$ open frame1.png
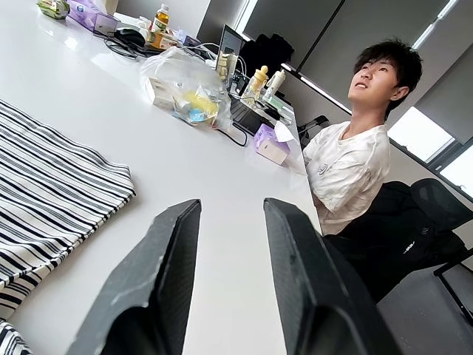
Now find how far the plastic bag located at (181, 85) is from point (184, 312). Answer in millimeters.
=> As the crow flies, point (184, 312) to the plastic bag located at (181, 85) is 607 millimetres.
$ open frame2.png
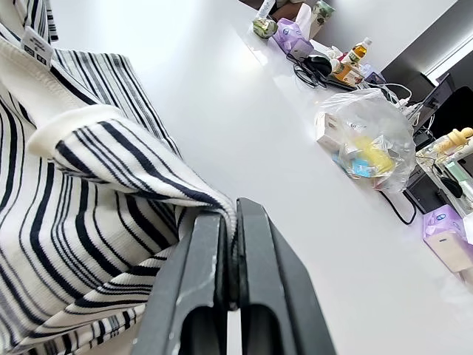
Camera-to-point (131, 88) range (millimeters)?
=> From the lens, point (131, 88) is about 292 millimetres away.
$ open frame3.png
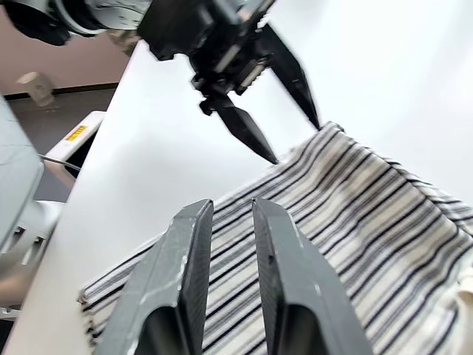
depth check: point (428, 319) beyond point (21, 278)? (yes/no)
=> No
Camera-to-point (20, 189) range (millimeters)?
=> The distance from the camera to point (20, 189) comes out to 231 millimetres.
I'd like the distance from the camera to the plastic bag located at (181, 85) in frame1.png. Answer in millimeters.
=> From the lens, the plastic bag located at (181, 85) in frame1.png is about 579 millimetres away.
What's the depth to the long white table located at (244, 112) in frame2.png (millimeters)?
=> Relative to the camera, the long white table located at (244, 112) in frame2.png sits at a depth of 415 millimetres.
